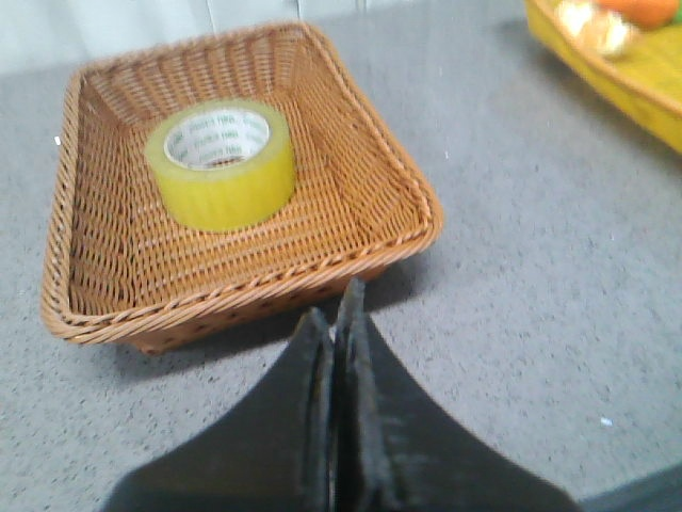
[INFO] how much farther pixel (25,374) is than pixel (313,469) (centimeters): 27
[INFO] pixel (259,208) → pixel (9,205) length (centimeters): 24
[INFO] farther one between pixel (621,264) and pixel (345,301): pixel (621,264)
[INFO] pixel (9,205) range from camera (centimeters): 47
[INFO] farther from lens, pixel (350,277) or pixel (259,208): pixel (259,208)
